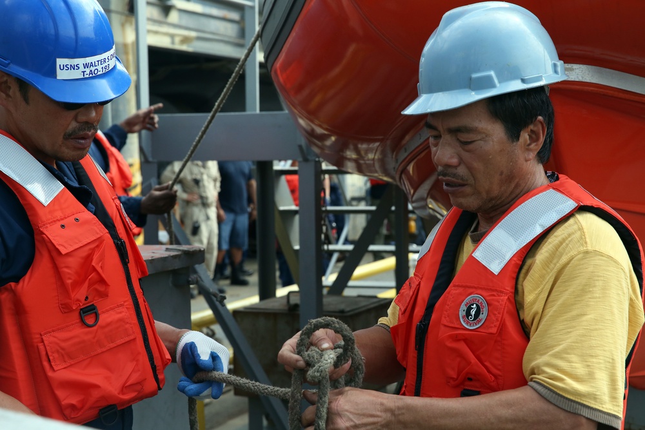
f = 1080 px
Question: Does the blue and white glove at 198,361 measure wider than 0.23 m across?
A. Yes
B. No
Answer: B

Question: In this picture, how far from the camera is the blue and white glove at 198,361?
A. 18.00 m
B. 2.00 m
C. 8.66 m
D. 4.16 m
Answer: B

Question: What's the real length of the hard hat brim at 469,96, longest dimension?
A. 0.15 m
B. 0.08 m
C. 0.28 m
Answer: C

